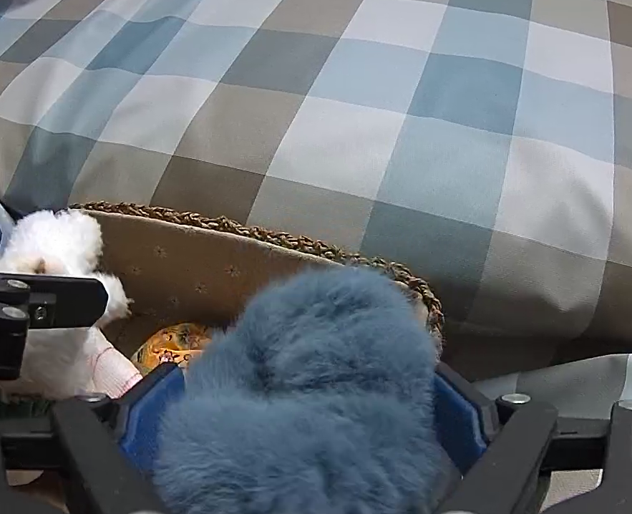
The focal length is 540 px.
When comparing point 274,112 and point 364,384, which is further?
point 274,112

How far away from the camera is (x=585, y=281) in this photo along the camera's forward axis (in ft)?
0.786

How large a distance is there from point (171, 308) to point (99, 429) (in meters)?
0.237

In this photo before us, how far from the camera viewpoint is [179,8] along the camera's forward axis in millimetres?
383

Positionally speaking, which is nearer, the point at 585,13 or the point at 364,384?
the point at 364,384

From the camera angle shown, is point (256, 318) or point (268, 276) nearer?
point (256, 318)

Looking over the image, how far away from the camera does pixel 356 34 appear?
342mm

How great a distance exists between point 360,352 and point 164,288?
0.689ft

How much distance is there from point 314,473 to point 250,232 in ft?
0.596

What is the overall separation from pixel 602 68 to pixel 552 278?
6.50 inches

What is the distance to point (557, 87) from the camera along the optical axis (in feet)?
0.970

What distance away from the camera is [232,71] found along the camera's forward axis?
1.098ft

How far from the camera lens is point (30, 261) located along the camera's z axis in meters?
0.178

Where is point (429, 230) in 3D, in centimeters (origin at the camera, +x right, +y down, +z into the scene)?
(5.6, -1.3, 26.1)

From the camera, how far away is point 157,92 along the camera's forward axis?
334 mm

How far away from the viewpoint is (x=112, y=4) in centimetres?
39.7

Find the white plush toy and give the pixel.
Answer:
(55, 242)

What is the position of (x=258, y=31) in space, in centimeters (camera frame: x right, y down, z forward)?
(-4.1, -16.1, 35.6)

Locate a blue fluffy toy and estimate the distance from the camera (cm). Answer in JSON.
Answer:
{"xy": [313, 379], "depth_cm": 12.3}
